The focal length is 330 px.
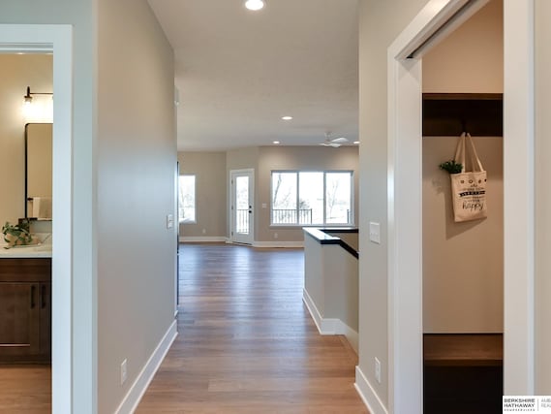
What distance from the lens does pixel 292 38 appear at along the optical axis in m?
2.97

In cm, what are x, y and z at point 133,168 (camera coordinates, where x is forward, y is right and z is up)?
(211, -91, 25)

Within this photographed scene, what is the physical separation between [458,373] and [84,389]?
2116mm

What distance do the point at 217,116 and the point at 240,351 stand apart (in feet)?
13.7

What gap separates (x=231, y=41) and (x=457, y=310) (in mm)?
2760

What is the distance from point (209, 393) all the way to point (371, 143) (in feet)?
6.59

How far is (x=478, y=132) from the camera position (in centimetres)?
219

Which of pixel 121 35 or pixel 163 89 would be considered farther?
pixel 163 89

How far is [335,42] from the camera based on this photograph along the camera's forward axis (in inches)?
121

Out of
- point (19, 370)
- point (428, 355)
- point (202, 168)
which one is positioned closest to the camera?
point (428, 355)

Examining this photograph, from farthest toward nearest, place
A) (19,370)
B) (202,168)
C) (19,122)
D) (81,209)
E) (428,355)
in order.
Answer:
1. (202,168)
2. (19,122)
3. (19,370)
4. (428,355)
5. (81,209)

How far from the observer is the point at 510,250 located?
3.16 feet

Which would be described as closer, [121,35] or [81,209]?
[81,209]

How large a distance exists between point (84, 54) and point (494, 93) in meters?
2.24

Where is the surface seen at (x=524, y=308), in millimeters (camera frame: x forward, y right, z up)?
(916, 660, -270)

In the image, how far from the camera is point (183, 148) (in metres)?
9.77

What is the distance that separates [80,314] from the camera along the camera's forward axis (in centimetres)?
155

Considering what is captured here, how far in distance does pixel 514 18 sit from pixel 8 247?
3.68 metres

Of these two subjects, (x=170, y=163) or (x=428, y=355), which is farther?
(x=170, y=163)

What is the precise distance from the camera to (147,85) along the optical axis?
238 centimetres

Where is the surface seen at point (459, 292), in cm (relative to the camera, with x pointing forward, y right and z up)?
(216, 116, -54)

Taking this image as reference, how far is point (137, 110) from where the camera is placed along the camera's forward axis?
2187 mm

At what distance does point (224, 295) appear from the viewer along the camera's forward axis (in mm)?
4763
